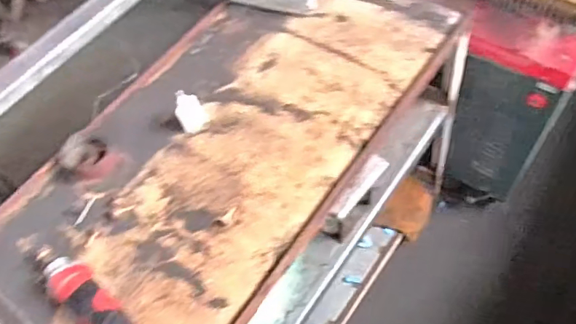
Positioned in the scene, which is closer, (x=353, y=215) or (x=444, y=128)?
(x=353, y=215)

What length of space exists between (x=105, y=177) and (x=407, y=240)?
38.71 inches

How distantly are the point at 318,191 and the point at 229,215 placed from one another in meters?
0.162

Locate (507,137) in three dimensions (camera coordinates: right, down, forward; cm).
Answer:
(68.3, -7.4, 139.7)

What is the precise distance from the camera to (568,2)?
1.021 meters

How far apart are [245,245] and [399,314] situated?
90.6 cm

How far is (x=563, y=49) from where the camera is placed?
1021mm

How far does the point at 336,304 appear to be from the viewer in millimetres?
1377

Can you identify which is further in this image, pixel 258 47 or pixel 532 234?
pixel 532 234

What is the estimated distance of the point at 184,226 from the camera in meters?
0.824

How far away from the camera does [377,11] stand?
1.035 metres

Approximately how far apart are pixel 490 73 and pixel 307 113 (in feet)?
2.278

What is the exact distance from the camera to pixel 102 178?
881mm

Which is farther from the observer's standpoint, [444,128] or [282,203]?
[444,128]

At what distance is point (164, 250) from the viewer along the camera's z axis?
2.622 ft

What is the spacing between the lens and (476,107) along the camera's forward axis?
1.390 meters

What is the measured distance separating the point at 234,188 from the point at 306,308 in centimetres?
33.5

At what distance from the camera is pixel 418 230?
1.505 meters

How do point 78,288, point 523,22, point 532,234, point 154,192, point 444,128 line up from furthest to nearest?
point 532,234 → point 444,128 → point 523,22 → point 154,192 → point 78,288

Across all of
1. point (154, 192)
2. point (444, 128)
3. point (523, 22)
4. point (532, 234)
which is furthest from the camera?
point (532, 234)

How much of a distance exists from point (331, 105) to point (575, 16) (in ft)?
1.951

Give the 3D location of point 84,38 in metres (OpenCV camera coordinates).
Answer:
(-0.341, -0.207, 0.817)

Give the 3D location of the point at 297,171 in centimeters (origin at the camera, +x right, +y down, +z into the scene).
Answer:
(1.9, 1.9, 85.2)
